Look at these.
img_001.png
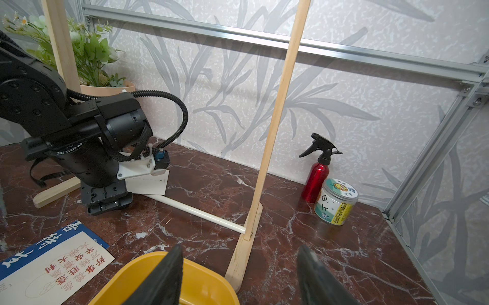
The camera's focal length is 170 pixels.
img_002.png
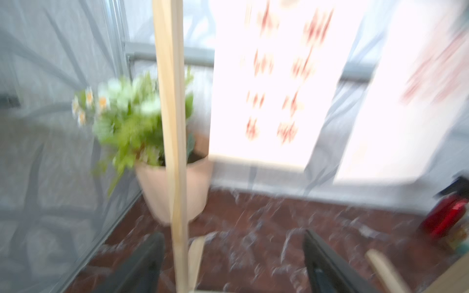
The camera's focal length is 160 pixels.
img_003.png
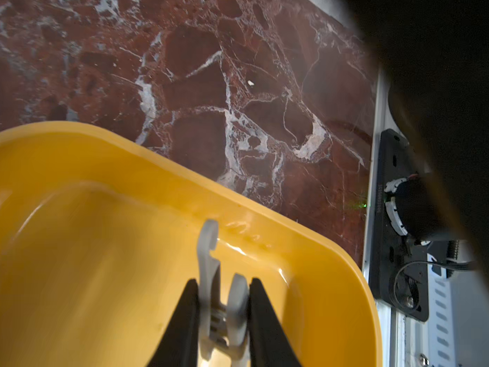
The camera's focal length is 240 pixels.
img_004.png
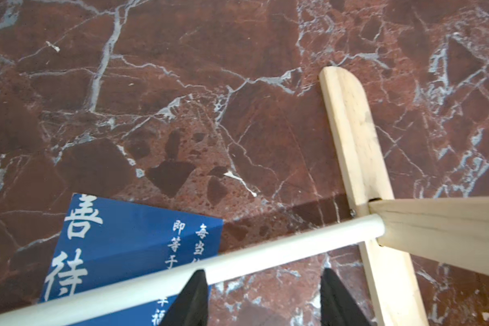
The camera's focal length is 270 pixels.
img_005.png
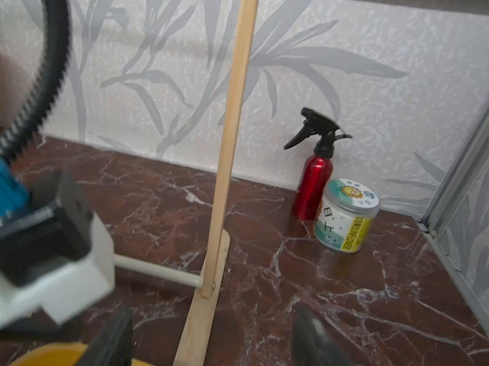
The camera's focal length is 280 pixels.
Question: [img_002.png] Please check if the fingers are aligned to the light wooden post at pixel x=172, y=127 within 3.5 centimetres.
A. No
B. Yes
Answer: A

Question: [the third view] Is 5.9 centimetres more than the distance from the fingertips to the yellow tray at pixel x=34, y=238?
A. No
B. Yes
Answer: A

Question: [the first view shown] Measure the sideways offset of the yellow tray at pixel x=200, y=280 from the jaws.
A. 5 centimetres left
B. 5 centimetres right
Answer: A

